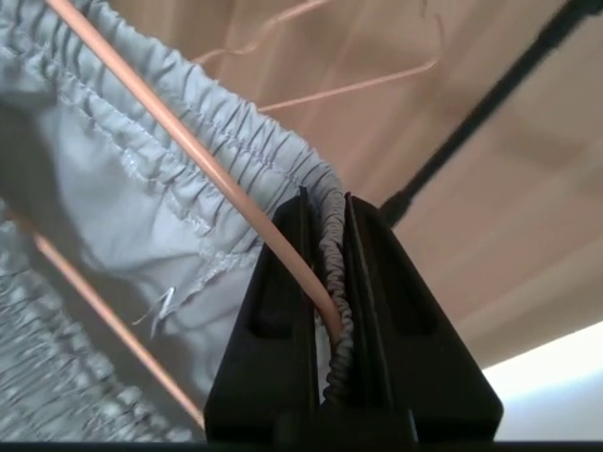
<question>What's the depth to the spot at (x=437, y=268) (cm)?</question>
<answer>105.9 cm from the camera.</answer>
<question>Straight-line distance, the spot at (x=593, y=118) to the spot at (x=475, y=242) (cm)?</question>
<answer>Looks like 35.8 cm.</answer>
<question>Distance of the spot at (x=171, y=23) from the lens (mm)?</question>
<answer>Close to 689 mm.</answer>
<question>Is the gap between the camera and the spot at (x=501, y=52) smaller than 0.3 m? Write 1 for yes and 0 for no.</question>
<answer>0</answer>
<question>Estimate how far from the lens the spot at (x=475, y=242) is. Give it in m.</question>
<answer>Estimated at 0.963 m.</answer>
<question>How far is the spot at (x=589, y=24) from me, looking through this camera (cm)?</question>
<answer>58.7 cm or so.</answer>
